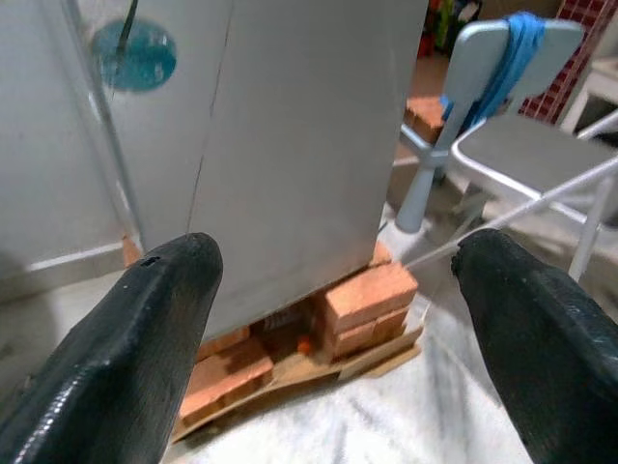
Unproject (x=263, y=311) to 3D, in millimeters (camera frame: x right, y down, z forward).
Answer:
(-86, 156, 732)

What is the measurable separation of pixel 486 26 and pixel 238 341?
0.893 metres

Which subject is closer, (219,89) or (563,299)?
(563,299)

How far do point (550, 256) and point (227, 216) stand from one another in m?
1.100

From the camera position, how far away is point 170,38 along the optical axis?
1.233ft

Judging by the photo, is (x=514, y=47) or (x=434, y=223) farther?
(x=434, y=223)

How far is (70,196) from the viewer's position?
2.983 feet

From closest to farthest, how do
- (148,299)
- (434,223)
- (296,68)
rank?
(148,299) → (296,68) → (434,223)

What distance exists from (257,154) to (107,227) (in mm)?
672

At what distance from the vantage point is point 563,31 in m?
0.936

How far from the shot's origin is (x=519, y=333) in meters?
0.074

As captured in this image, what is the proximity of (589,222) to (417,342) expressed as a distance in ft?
1.482

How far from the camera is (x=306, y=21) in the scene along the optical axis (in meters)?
0.447

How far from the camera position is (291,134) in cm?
52.9

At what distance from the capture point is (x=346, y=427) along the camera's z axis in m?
0.805

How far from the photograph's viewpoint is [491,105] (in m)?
0.995

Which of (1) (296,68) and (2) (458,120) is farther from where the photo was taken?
(2) (458,120)

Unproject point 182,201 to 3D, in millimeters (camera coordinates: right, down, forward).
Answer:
(-159, -34, 491)

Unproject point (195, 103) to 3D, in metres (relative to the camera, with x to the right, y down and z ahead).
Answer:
(-0.125, -0.137, 0.428)

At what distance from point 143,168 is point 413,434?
73.4cm

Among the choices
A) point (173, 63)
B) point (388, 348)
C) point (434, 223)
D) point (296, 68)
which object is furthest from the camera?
point (434, 223)

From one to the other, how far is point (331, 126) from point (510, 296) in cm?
51.3

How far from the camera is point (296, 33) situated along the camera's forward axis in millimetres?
448
